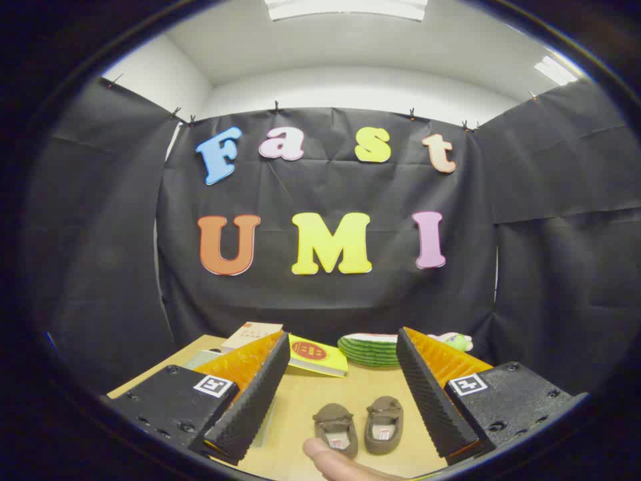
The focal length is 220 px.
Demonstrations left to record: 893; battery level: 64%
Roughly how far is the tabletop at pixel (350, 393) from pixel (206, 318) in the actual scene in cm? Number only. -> 79.1
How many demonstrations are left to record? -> 893 demonstrations
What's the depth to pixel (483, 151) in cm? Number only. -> 97.1
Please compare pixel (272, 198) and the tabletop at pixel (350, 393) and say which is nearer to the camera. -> tabletop at pixel (350, 393)
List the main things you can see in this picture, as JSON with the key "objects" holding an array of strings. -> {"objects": ["gripper fingers", "small brown shoes", "yellow book or box", "green object", "table", "black curtain", "colorful letters", "human finger", "ceiling lights"]}
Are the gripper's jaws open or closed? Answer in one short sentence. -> The gripper is open.
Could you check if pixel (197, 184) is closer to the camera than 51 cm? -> No
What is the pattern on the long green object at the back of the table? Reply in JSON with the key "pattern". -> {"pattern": "stripes"}
